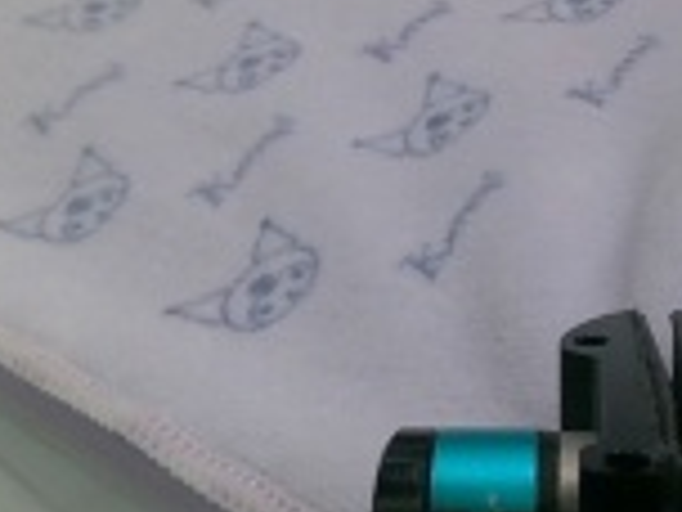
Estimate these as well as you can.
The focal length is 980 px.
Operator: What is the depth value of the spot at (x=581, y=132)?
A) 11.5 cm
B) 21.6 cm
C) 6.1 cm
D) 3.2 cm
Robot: B
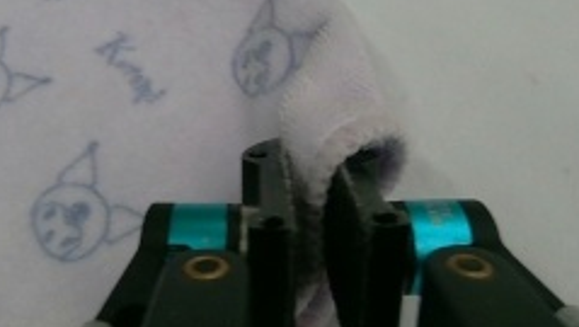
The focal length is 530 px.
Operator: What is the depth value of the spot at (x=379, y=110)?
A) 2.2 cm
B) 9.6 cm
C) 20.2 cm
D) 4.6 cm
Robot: B
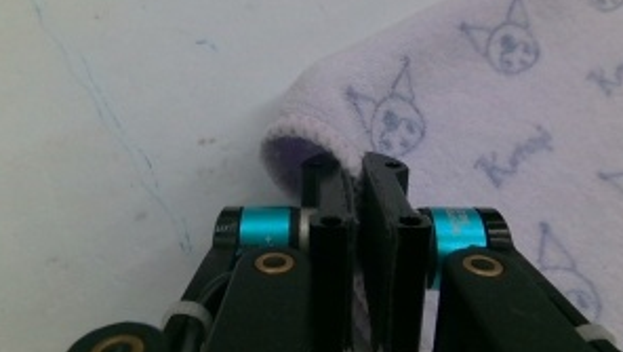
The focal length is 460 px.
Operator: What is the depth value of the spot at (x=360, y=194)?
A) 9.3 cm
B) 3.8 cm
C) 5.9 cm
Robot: A
